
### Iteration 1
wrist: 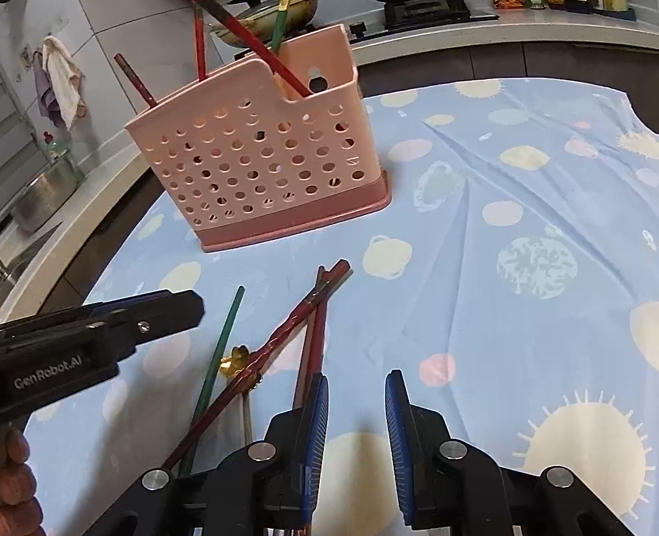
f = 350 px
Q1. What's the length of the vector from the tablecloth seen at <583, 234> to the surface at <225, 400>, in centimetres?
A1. Measured in 3D, the distance from the tablecloth seen at <583, 234> to the surface at <225, 400> is 24.9cm.

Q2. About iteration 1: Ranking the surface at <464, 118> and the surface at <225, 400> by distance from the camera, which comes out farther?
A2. In terms of distance to the camera, between the surface at <464, 118> and the surface at <225, 400> the larger belongs to the surface at <464, 118>.


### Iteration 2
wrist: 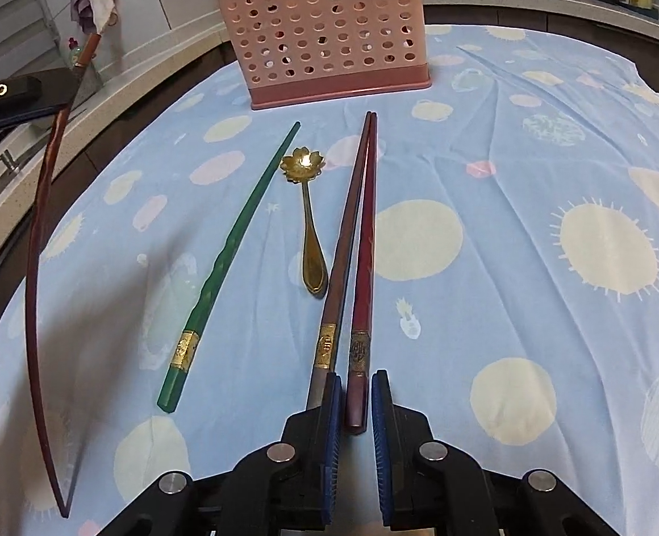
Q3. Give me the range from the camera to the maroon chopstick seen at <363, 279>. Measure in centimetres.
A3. The scene depth at the maroon chopstick seen at <363, 279> is 15.8cm.

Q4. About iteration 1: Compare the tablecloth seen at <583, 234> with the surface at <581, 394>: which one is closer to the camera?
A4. Between the tablecloth seen at <583, 234> and the surface at <581, 394>, the lens is nearest to the surface at <581, 394>.

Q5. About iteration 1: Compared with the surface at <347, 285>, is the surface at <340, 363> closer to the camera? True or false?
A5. true

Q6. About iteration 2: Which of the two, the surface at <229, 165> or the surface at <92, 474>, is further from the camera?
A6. Comparing how far the surface at <229, 165> and the surface at <92, 474> are from the camera, the farther is the surface at <229, 165>.

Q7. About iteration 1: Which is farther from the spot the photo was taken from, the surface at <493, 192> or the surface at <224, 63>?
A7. Of the surface at <493, 192> and the surface at <224, 63>, the one sitting further away is the surface at <224, 63>.

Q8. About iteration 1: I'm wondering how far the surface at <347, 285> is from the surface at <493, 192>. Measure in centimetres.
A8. The estimated distance from the surface at <347, 285> to the surface at <493, 192> is 13.2cm.

